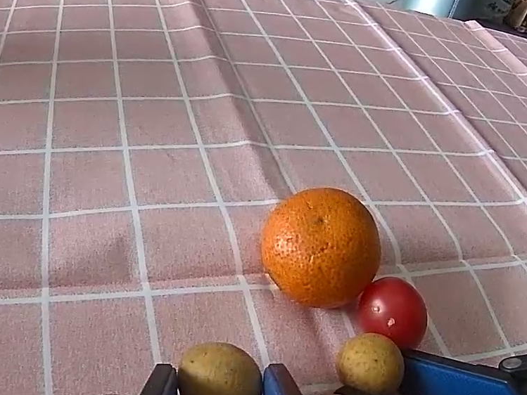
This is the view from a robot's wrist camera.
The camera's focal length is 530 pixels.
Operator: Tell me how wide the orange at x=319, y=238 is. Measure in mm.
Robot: 44 millimeters
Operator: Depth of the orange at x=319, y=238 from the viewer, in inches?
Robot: 7.3 inches
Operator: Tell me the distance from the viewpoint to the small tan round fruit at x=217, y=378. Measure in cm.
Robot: 14.7 centimeters
